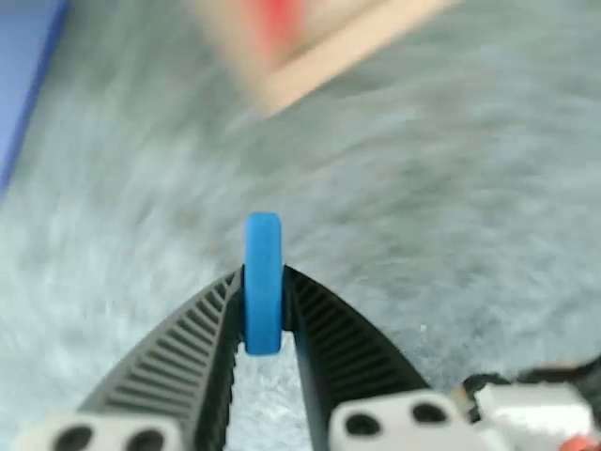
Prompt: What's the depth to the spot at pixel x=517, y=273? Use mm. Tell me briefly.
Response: About 188 mm.

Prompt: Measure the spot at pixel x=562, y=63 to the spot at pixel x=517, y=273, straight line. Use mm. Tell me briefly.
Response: roughly 89 mm

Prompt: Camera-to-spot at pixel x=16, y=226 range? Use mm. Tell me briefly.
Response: The spot at pixel x=16, y=226 sits about 157 mm away.

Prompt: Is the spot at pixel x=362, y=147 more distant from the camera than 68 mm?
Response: yes

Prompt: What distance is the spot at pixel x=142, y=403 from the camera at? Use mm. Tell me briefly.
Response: 77 mm from the camera.

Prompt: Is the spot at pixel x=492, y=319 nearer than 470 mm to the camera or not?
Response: yes

